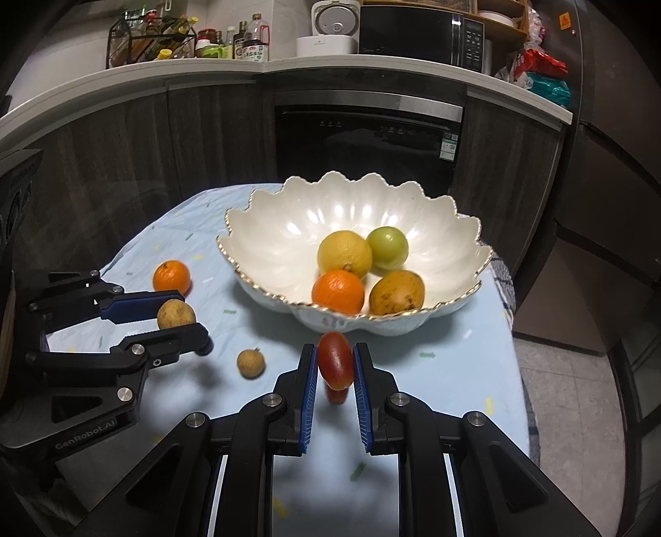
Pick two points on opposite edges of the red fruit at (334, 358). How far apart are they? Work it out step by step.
Actual size ≈ 2.9 cm
Opposite edges: (330, 332), (339, 390)
Apparent size = sqrt((339 - 330)^2 + (390 - 332)^2) = 59 px
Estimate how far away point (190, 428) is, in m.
0.06
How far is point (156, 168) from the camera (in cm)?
41.9
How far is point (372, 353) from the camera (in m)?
0.21
